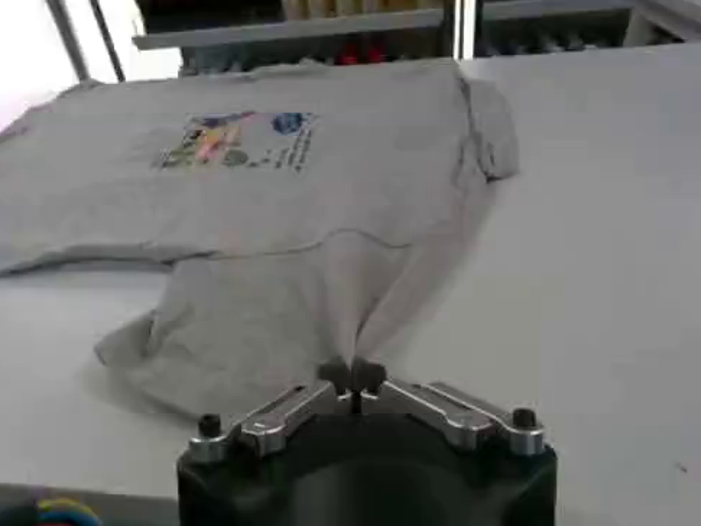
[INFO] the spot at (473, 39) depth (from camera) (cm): 119.6
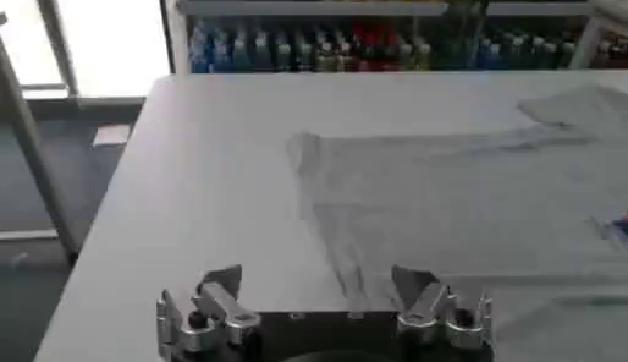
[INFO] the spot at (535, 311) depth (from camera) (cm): 31.4
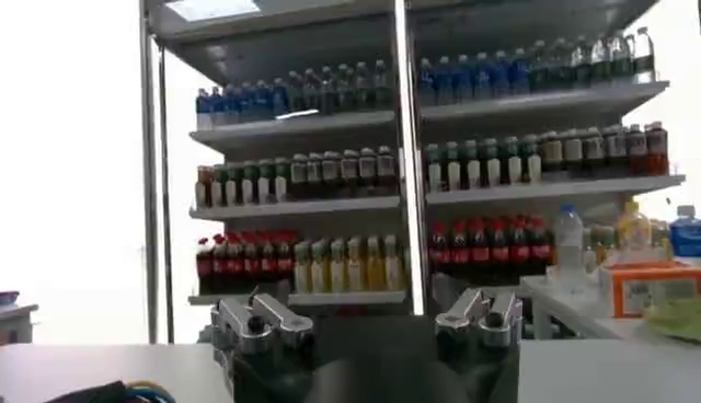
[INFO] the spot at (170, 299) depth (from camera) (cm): 142.1
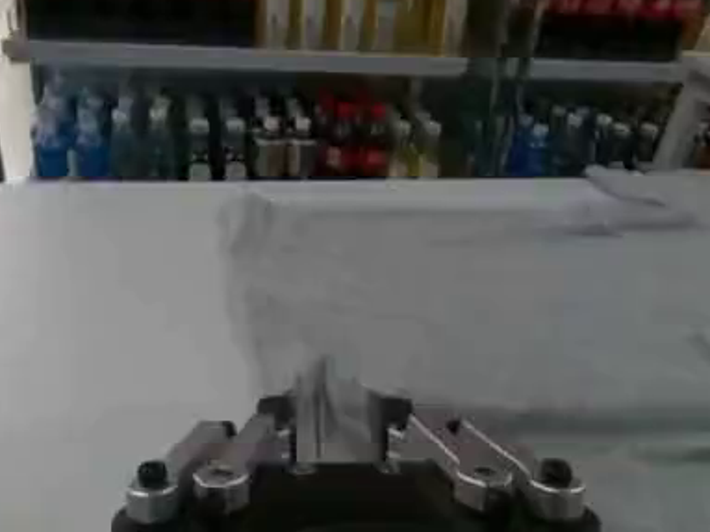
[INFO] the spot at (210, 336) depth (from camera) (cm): 32.8
